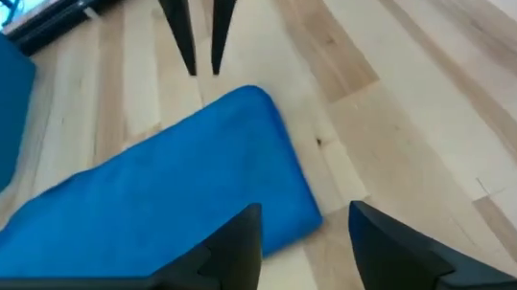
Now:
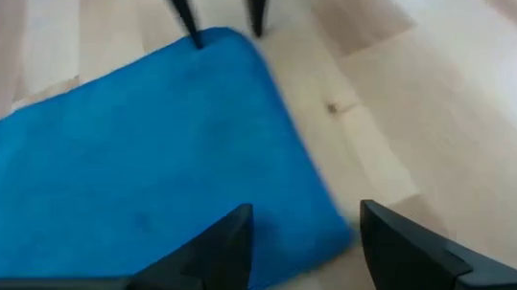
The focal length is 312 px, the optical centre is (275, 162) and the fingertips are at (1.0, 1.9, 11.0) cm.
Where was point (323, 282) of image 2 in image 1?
[307, 251]
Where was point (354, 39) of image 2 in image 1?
[337, 90]
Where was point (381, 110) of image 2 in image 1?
[347, 142]
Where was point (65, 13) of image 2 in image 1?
[147, 77]
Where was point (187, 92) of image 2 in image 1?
[227, 135]
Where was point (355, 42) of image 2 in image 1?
[338, 92]
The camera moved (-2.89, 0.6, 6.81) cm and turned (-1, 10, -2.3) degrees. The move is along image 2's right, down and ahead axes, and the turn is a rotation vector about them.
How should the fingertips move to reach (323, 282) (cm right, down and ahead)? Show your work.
Match in image 1: (307, 251)
Lens distortion: small
Corrected for the turn = (307, 251) rotated by (1, -10, 2.3) degrees = (249, 245)
Parallax in x = 249 - 323 = -74 px
Pixels from centre = 249 - 275 = -26 px
Depth = (focal length * move right - pixels from centre * move ahead) / parallax = (312 * (-2.89) - (-26) * 6.81) / (-74) = (-901.68 - (-177.06)) / (-74) = -724.62 / (-74) = 9.8 cm
Right of the camera = (x - centre x) * depth / focal length = (323 - 275) * 9.8 / 312 = 1.5 cm
Down from the camera = (y - centre y) * depth / focal length = (282 - 162) * 9.8 / 312 = 3.8 cm
From the fingertips = (right, down, depth) - fingertips = (1.5, 3.8, 9.8) - (1.0, 1.9, 11.0) = (0.5, 1.9, -1.2) cm
Between the fingers? maybe
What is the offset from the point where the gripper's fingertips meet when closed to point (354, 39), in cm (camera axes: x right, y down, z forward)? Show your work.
Match in image 1: (337, 90)
Lens distortion: small
Corrected for the turn = (337, 90) rotated by (1, -10, 2.3) degrees = (285, 87)
Parallax in x = 285 - 354 = -69 px
Pixels from centre = 285 - 275 = 10 px
Depth = (focal length * move right - pixels from centre * move ahead) / parallax = (312 * (-2.89) - 10 * 6.81) / (-69) = (-901.68 - 68.1) / (-69) = -969.78 / (-69) = 14.1 cm
Right of the camera = (x - centre x) * depth / focal length = (354 - 275) * 14.1 / 312 = 3.6 cm
Down from the camera = (y - centre y) * depth / focal length = (39 - 162) * 14.1 / 312 = -5.6 cm
From the fingertips = (right, down, depth) - fingertips = (3.6, -5.6, 14.1) - (1.0, 1.9, 11.0) = (2.6, -7.5, 3.1) cm
Between the fingers? no
